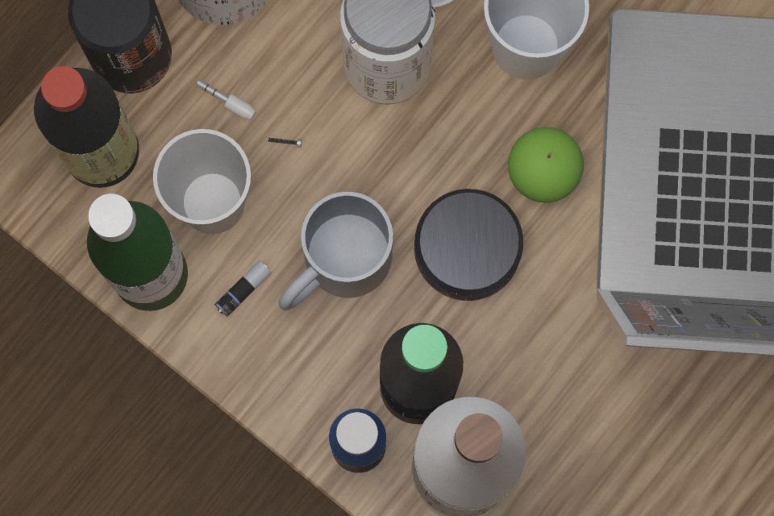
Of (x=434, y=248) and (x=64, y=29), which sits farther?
(x=64, y=29)

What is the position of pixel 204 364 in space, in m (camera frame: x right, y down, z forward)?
(-0.144, 0.084, 1.533)

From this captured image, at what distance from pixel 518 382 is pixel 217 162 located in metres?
0.294

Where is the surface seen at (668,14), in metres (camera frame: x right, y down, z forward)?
(0.228, -0.197, 1.573)

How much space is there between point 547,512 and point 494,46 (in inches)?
14.36

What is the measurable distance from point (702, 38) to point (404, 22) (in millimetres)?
280

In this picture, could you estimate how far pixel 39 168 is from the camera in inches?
61.46

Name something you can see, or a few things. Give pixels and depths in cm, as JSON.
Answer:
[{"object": "battery", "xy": [243, 289], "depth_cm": 153.0}]

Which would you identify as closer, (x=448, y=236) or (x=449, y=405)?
(x=449, y=405)

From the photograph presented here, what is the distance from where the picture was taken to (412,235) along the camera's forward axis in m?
1.552

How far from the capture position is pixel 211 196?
5.096 feet

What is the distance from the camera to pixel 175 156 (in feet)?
4.883

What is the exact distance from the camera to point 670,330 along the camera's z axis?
1.345 meters

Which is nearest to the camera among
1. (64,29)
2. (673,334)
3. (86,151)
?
(673,334)

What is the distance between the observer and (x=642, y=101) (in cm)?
156.0

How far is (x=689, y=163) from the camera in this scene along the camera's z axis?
155.0cm

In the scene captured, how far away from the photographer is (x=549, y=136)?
1.515 m

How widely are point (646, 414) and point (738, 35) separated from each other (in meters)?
0.315
